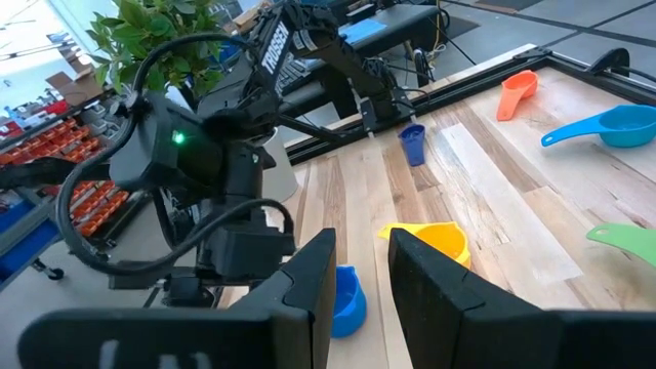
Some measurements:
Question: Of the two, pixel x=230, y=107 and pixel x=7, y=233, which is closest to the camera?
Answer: Pixel x=230, y=107.

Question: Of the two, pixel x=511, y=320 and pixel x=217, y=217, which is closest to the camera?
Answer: Pixel x=511, y=320.

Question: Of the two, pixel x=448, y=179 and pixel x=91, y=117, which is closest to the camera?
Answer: Pixel x=448, y=179.

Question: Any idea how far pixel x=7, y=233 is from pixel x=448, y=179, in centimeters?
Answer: 293.7 cm.

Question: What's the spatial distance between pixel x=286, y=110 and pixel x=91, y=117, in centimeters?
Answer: 320.9 cm.

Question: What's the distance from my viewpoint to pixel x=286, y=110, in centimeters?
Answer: 114.0 cm.

